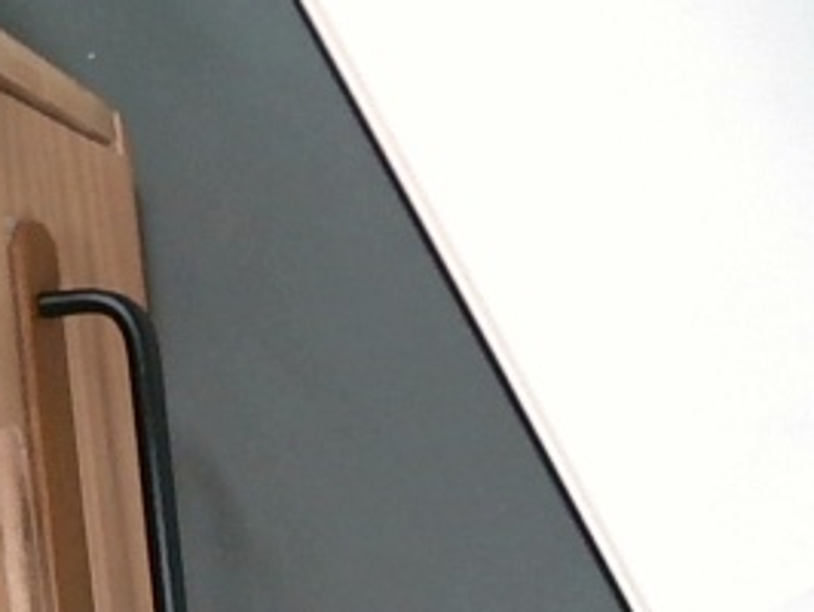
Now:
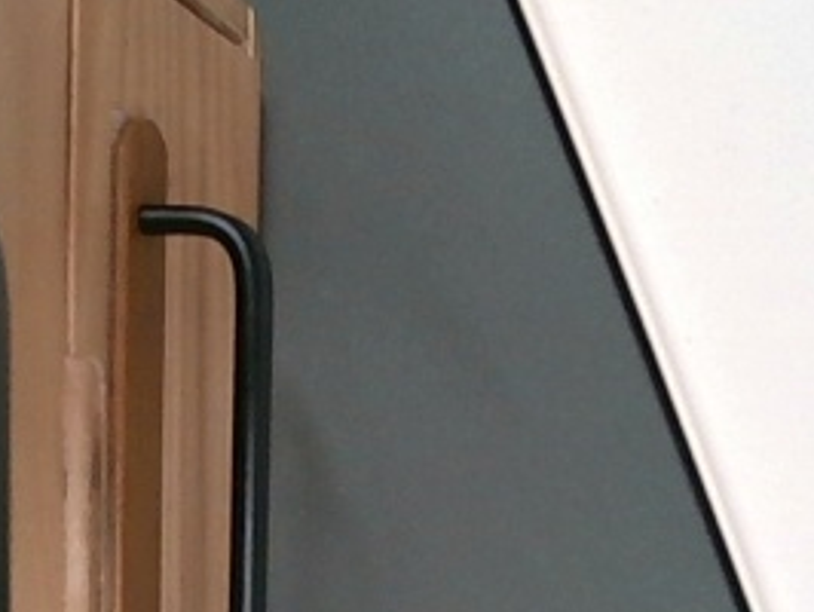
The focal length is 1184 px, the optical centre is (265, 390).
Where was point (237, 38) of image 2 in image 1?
[105, 140]
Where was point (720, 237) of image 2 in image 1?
[543, 261]
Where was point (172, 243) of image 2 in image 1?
[69, 322]
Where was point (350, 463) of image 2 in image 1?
[254, 500]
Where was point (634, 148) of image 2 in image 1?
[461, 194]
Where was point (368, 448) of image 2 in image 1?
[268, 484]
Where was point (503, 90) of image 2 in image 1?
[343, 158]
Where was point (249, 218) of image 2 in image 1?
[134, 293]
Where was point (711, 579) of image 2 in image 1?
[579, 558]
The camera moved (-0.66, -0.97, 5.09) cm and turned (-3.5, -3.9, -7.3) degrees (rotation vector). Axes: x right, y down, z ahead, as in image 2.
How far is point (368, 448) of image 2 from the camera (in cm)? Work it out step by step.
In image 1: (268, 484)
Lens distortion: small
Without the rotation = (268, 484) rotated by (3.5, 3.9, 7.3) degrees = (341, 417)
Disparity in y = 417 - 448 = -31 px
Pixels from centre = 417 - 390 = 27 px
Depth = (focal length * move down - pixels from centre * move ahead) / disparity = (1184 * (-0.97) - 27 * 5.09) / (-31) = (-1148.48 - 137.43) / (-31) = -1285.91 / (-31) = 41.5 cm
